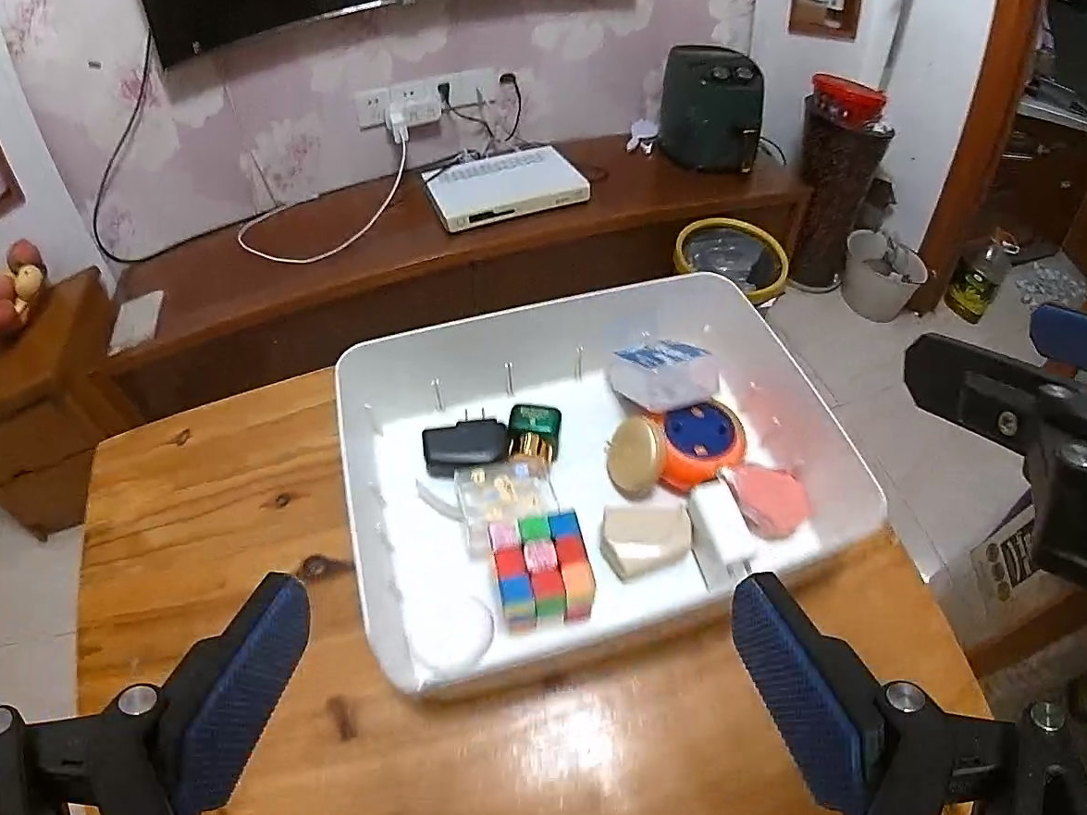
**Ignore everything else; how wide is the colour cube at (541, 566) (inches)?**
Approx. 2.1 in

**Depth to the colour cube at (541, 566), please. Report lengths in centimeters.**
Approx. 31.5 cm

